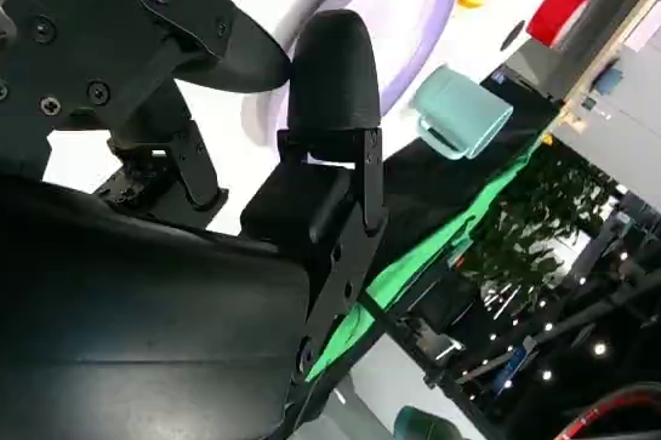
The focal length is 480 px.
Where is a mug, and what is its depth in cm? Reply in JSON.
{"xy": [462, 115], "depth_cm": 54.7}
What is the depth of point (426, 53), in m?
0.430
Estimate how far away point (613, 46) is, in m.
1.861
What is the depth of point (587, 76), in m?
1.999
